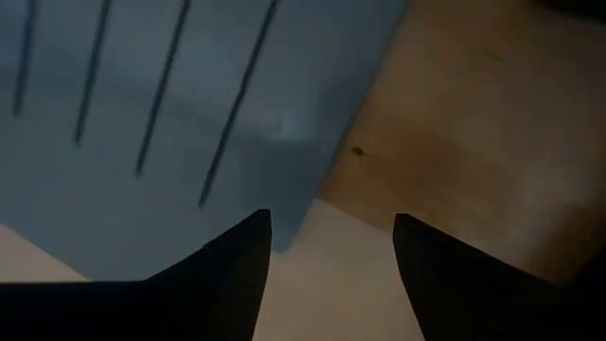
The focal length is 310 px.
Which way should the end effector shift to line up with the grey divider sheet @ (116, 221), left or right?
Left.
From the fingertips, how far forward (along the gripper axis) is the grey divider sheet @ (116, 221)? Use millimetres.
31 mm.
